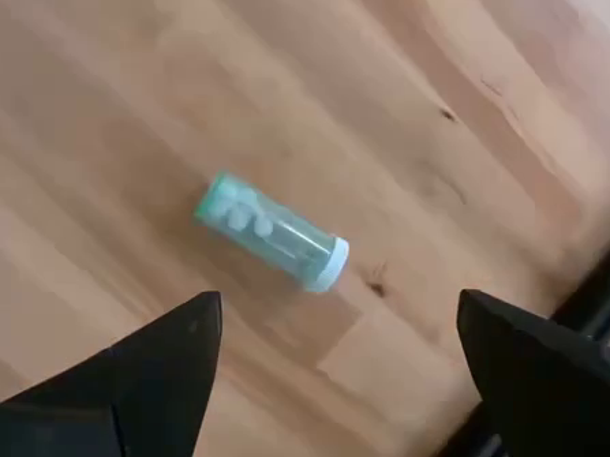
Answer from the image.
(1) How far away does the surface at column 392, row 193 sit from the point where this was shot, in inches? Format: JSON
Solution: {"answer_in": 8.1}
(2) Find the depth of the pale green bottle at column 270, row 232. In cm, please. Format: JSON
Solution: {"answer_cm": 17.7}
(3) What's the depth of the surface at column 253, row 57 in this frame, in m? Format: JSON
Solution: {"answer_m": 0.185}
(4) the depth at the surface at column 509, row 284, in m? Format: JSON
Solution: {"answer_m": 0.224}
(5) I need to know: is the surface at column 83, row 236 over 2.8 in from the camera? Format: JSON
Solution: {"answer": true}
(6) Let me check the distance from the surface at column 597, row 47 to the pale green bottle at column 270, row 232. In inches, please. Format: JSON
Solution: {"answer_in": 7.4}
